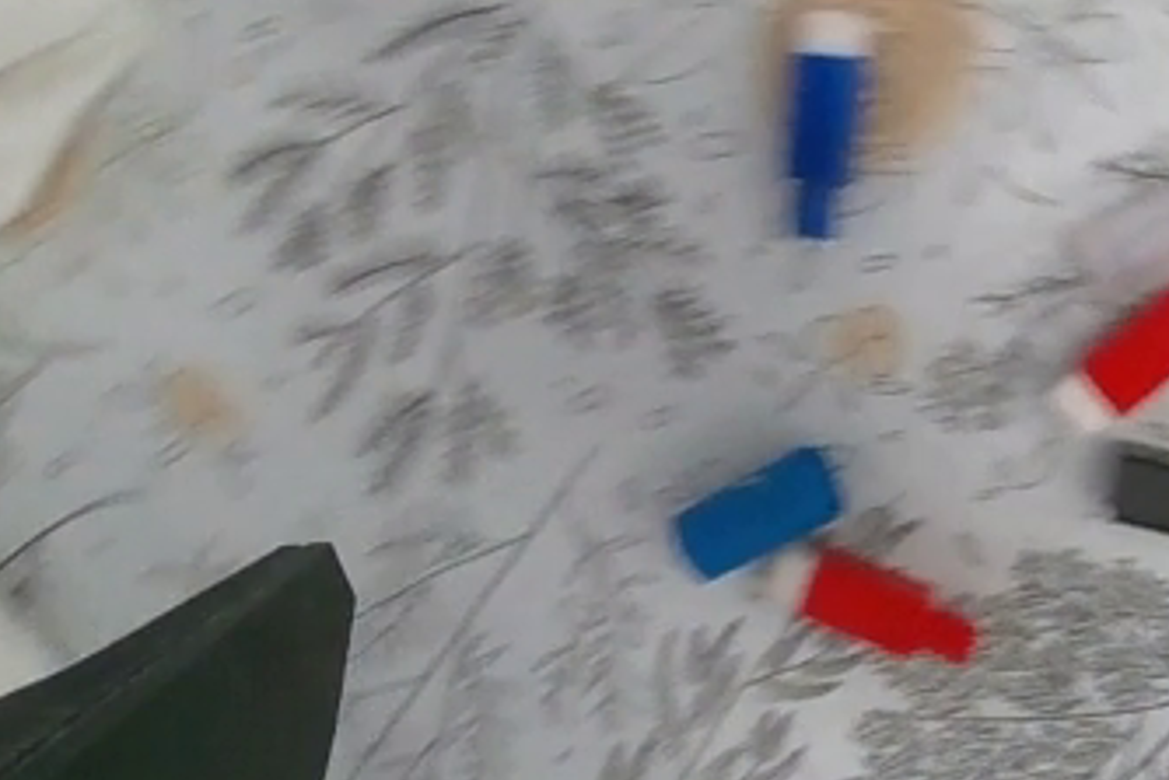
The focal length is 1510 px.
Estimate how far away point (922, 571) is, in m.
0.29
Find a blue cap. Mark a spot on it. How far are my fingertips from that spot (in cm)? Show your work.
Where the fingertips would meet: pixel (779, 580), depth ≈ 14.9 cm
Blue cap: pixel (778, 505), depth ≈ 28.1 cm
Forward = object depth − fingertip depth = 28.1 − 14.9 = 13.2 cm
Right of the fingertips ≈ -0.2 cm
Down from the fingertips ≈ 0.3 cm
Straight-line distance = √(forward² + right² + down²) = √(13.2² + (-0.2)² + 0.3²) = 13.2 cm
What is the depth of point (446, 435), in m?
0.30
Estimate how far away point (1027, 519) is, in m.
0.29
